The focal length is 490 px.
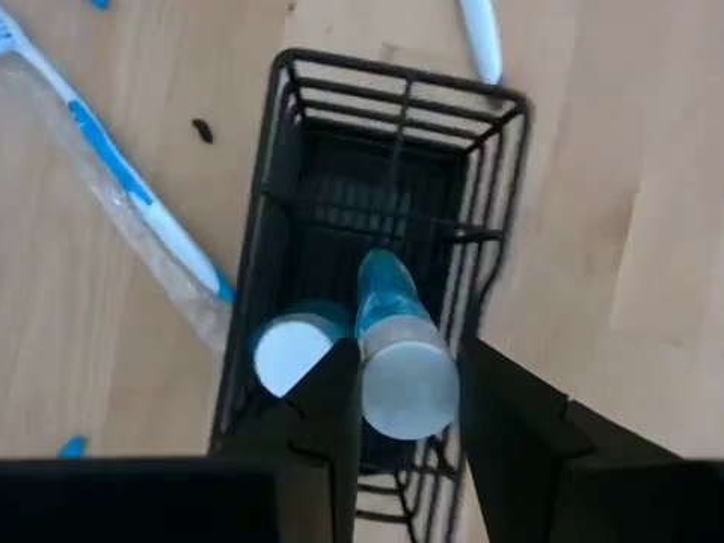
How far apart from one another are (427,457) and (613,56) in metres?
0.22

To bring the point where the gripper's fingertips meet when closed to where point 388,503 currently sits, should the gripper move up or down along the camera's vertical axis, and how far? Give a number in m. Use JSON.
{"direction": "down", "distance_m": 0.096}

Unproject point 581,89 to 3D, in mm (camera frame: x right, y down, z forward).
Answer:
(109, -90, 242)

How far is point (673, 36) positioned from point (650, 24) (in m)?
0.01

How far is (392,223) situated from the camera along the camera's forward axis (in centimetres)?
23.2

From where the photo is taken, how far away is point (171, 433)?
235 mm

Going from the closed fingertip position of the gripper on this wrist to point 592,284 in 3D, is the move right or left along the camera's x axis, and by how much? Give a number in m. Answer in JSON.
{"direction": "right", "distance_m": 0.106}

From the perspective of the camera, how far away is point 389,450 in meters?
0.23

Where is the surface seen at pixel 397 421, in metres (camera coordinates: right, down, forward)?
(0.007, 0.032, 0.102)

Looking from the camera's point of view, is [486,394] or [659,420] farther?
[659,420]

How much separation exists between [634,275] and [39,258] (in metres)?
0.29

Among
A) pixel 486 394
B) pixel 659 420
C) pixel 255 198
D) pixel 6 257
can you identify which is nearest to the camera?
pixel 486 394

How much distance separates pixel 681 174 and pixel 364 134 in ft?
0.54

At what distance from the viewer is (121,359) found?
0.762 ft

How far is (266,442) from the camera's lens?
0.06 meters

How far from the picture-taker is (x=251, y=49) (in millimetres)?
232

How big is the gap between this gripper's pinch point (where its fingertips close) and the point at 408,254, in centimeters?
12.8

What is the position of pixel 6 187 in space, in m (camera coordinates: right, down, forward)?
(-0.167, -0.039, 0.227)

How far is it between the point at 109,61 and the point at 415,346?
216 mm

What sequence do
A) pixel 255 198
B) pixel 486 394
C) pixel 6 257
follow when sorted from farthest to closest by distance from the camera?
pixel 6 257, pixel 255 198, pixel 486 394

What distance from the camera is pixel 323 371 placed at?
0.277 ft

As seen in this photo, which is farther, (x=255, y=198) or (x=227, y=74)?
(x=227, y=74)

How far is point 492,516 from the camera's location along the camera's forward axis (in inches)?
3.19

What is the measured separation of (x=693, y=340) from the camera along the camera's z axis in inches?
9.79

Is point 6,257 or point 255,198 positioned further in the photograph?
point 6,257

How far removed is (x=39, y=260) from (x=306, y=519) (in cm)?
23.5

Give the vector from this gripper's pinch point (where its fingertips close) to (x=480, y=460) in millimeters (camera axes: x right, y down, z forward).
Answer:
(11, 14, -24)
